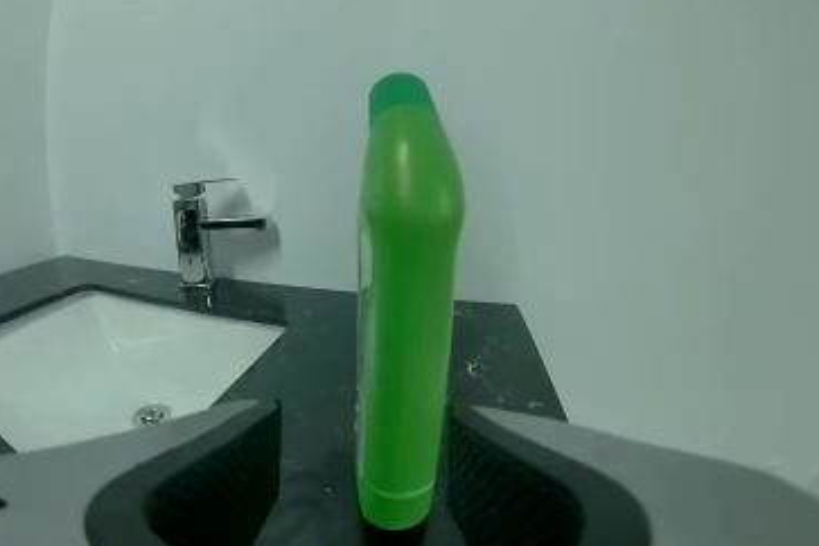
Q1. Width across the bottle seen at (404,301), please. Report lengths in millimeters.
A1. Probably around 36 millimeters.

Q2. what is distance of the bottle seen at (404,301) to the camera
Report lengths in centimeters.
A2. Roughly 11.8 centimeters.

